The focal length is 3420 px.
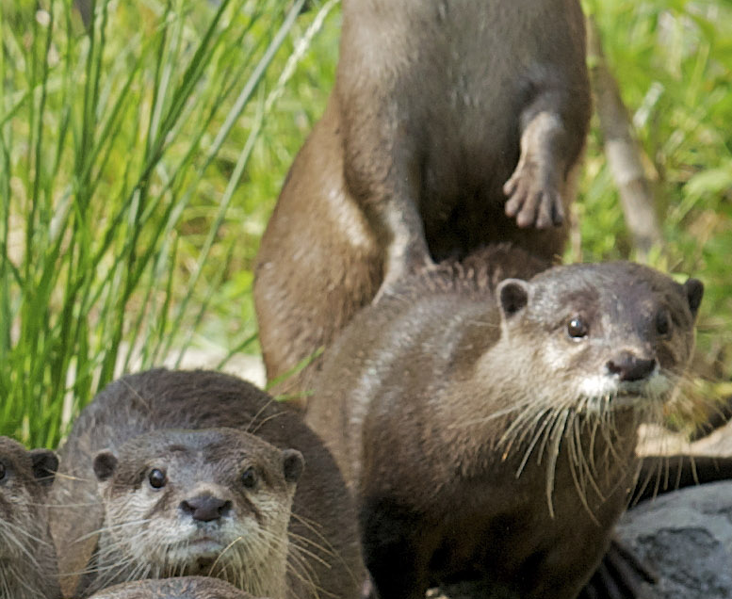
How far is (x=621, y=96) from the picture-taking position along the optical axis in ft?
31.8

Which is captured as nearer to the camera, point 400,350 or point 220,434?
point 220,434

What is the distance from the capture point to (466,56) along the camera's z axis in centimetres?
628

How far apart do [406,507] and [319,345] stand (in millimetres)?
1364

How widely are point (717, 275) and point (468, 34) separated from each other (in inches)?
153

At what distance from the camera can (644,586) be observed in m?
6.01

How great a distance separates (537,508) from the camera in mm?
5230

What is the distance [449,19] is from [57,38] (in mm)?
3758

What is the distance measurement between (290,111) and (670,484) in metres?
3.93

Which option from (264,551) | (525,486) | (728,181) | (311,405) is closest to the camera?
(264,551)

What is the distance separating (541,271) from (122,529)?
5.29 feet

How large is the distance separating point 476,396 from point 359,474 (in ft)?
1.22

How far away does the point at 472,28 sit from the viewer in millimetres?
6280

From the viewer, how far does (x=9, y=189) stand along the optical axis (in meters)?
6.12

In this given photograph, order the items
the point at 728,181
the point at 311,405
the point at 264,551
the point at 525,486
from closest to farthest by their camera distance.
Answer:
1. the point at 264,551
2. the point at 525,486
3. the point at 311,405
4. the point at 728,181

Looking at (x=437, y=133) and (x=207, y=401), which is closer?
(x=207, y=401)

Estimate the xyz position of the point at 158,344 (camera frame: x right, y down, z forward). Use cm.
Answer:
(-39, 8, 646)

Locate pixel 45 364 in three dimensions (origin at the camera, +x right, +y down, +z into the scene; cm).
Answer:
(-54, 11, 576)

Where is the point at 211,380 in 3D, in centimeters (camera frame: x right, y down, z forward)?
(-25, 13, 544)

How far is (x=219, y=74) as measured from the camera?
6.68 m

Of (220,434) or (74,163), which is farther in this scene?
(74,163)

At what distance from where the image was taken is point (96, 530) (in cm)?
474

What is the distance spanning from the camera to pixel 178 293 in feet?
33.1
